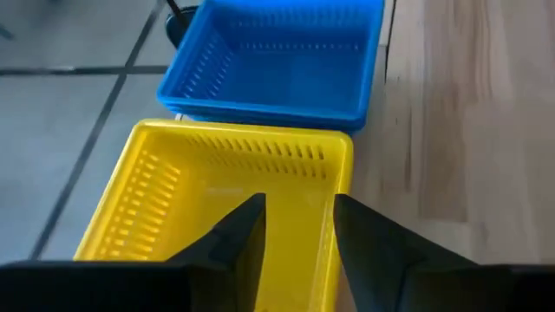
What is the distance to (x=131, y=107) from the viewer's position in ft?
5.174

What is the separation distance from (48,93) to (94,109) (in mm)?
498

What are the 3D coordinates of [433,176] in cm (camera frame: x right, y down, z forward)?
(13.7, 1.6, 25.0)

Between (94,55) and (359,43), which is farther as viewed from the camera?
(94,55)

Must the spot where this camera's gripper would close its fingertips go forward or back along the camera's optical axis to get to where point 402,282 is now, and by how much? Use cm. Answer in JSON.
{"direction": "back", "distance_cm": 4.9}

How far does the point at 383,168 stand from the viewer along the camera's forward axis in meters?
0.265

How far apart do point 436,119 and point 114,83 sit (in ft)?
6.219

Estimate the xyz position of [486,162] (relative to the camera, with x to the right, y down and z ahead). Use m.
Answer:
(0.180, 0.003, 0.243)

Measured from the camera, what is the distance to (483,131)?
25.4 centimetres

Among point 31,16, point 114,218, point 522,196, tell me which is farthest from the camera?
point 31,16

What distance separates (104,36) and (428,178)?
2.357 m

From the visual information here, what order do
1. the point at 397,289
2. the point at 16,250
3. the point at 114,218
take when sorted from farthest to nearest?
the point at 16,250 > the point at 114,218 > the point at 397,289

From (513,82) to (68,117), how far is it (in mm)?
2079

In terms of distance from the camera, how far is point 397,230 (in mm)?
74

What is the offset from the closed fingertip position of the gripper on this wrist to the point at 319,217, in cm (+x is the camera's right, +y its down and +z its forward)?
(2.3, 3.0, 12.6)

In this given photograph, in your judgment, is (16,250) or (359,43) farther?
(16,250)

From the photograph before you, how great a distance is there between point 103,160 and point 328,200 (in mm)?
1562

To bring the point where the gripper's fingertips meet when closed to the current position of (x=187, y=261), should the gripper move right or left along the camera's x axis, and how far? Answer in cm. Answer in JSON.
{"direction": "left", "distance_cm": 2.9}

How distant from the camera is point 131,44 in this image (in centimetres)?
183.6

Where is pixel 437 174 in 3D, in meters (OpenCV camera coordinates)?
(0.141, 0.014, 0.249)

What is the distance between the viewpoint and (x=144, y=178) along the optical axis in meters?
0.227

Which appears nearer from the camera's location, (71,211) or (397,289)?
(397,289)

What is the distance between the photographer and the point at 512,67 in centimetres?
27.2

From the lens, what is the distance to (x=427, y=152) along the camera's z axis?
0.260 meters

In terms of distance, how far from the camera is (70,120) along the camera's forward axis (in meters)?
1.667

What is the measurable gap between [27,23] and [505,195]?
331.8 cm

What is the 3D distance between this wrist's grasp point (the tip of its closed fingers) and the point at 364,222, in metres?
0.033
